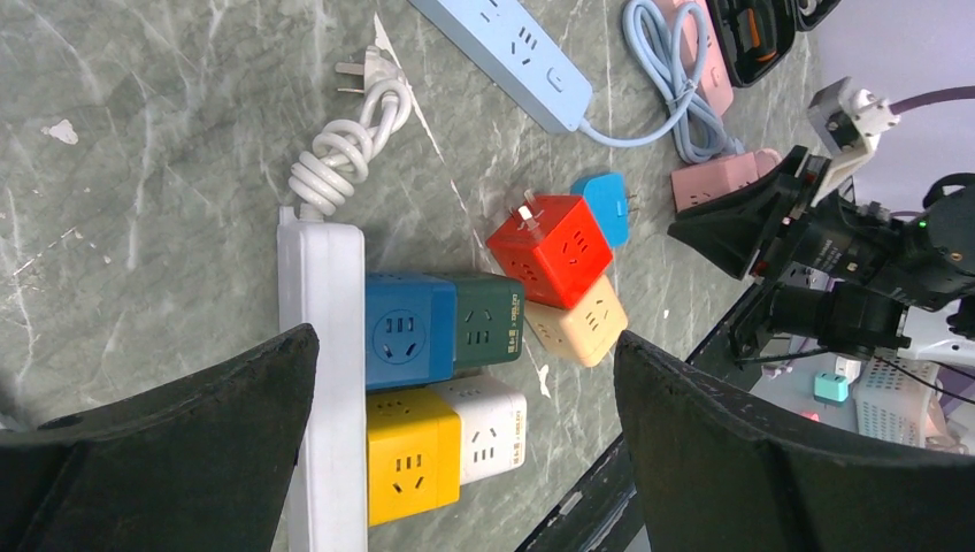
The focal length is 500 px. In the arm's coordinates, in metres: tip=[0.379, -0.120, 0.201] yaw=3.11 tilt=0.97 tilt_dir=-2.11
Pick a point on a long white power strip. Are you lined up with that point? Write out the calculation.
Long white power strip: at (320, 246)
Spot straight below the gripper: (343, 298)
Offset right in the picture ≈ -0.011 m
Offset up in the picture ≈ 0.025 m
Picture right, in the arm's axes = (cos(yaw), sin(yaw)) = (cos(3.11), sin(3.11)) = (-1.000, 0.032)
Picture up, in the arm's axes = (-sin(yaw), cos(yaw)) = (-0.032, -1.000)
Move = offset right × picture right + offset up × picture up = -0.011 × (-1.000, 0.032) + 0.025 × (-0.032, -1.000) = (0.010, -0.025) m
Target = tip + move = (0.379, -0.120) + (0.010, -0.025) = (0.389, -0.145) m
Distance to move = √(0.010² + (-0.025)²) = 0.027 m
Lined up (within 0.02 m)? 0.027 ≥ 0.02, so no
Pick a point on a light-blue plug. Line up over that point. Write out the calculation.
Light-blue plug: at (600, 189)
Spot straight below the gripper: (343, 298)
Offset right in the picture ≈ 0.247 m
Offset up in the picture ≈ 0.071 m
Picture right, in the arm's axes = (cos(yaw), sin(yaw)) = (cos(3.11), sin(3.11)) = (-1.000, 0.032)
Picture up, in the arm's axes = (-sin(yaw), cos(yaw)) = (-0.032, -1.000)
Move = offset right × picture right + offset up × picture up = 0.247 × (-1.000, 0.032) + 0.071 × (-0.032, -1.000) = (-0.249, -0.063) m
Target = tip + move = (0.379, -0.120) + (-0.249, -0.063) = (0.130, -0.183) m
Distance to move = √((-0.249)² + (-0.063)²) = 0.257 m
Lined up before moving (within 0.02 m)? 0.257 ≥ 0.02, so no
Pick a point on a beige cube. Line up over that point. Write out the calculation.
Beige cube: at (577, 332)
Spot straight below the gripper: (343, 298)
Offset right in the picture ≈ 0.186 m
Offset up in the picture ≈ -0.041 m
Picture right, in the arm's axes = (cos(yaw), sin(yaw)) = (cos(3.11), sin(3.11)) = (-1.000, 0.032)
Picture up, in the arm's axes = (-sin(yaw), cos(yaw)) = (-0.032, -1.000)
Move = offset right × picture right + offset up × picture up = 0.186 × (-1.000, 0.032) + (-0.041) × (-0.032, -1.000) = (-0.185, 0.047) m
Target = tip + move = (0.379, -0.120) + (-0.185, 0.047) = (0.194, -0.073) m
Distance to move = √((-0.185)² + 0.047²) = 0.191 m
Lined up before moving (within 0.02 m)? 0.191 ≥ 0.02, so no
